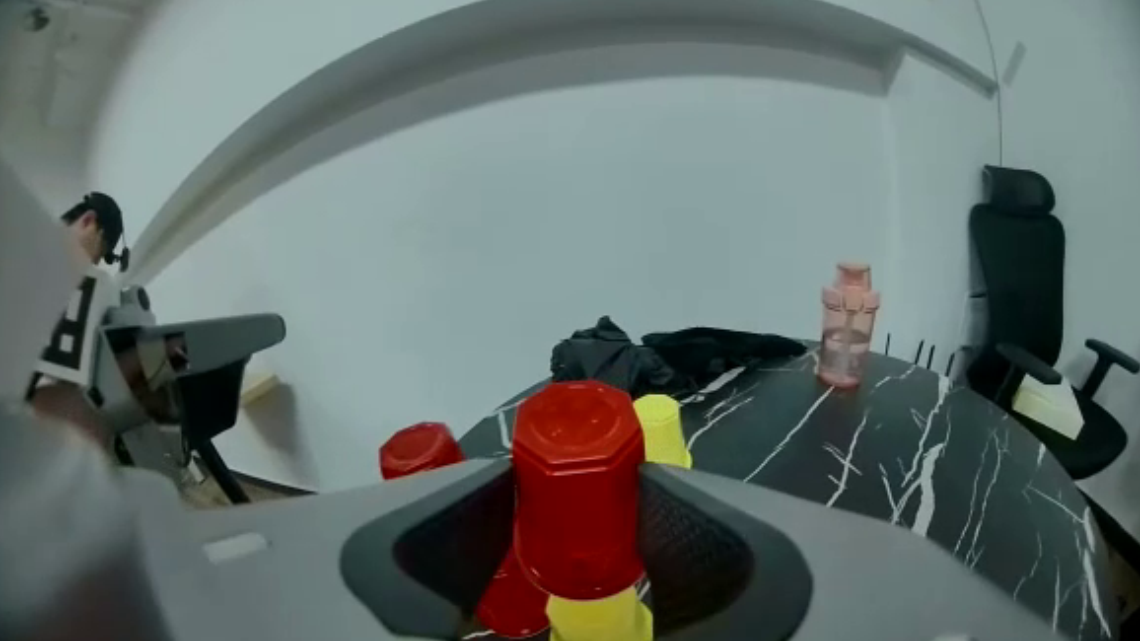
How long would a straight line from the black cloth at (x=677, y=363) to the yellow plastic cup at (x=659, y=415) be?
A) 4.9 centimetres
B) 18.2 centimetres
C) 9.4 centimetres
B

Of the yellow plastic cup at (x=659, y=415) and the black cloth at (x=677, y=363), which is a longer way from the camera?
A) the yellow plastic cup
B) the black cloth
B

